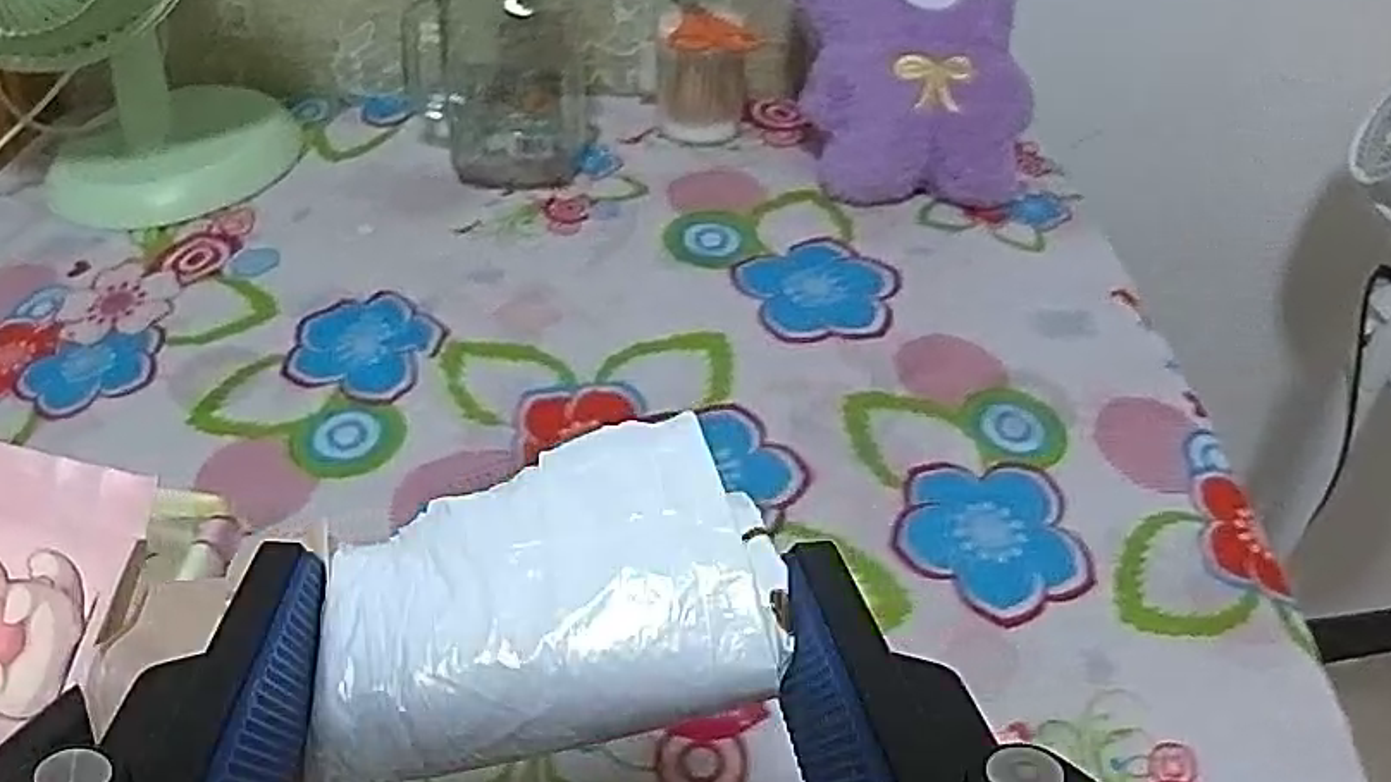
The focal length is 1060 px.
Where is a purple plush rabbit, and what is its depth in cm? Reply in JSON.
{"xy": [916, 33], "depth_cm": 55.4}
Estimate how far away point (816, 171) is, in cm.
61.7
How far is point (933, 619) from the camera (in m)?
0.34
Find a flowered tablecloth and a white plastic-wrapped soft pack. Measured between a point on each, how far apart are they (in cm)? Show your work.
Flowered tablecloth: pixel (987, 500), depth ≈ 38.8 cm
White plastic-wrapped soft pack: pixel (555, 608), depth ≈ 11.0 cm
Gap in the image plane ≈ 17.9 cm
Depth gap = 38.8 − 11.0 = 27.8 cm
Distance = √(gap in the image plane² + depth gap²) = √(17.9² + 27.8²) = 33.1 cm
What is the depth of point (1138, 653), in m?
0.32
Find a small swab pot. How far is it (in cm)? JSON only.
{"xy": [703, 85], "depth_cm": 63.1}
